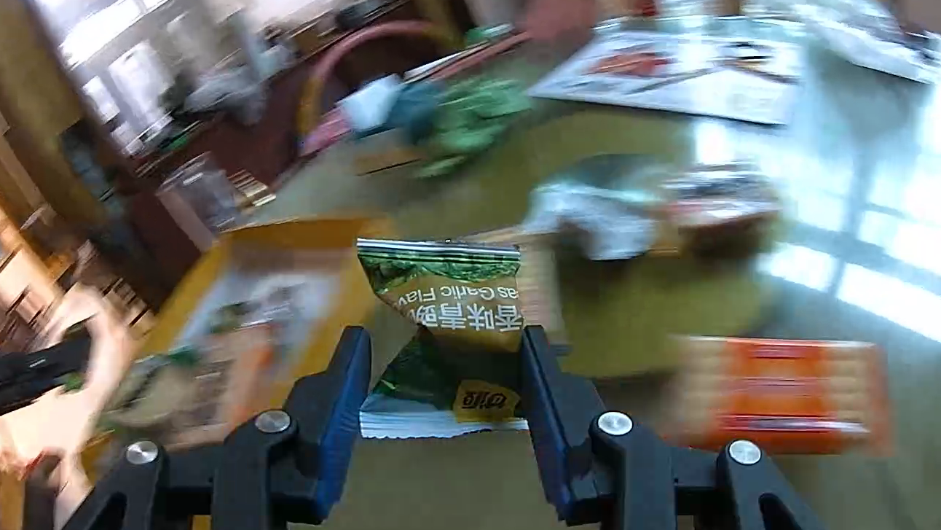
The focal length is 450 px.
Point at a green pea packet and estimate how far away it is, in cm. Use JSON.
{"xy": [451, 382], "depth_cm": 11.4}
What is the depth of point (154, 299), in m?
1.27
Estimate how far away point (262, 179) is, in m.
1.38
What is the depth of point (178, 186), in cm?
56.5
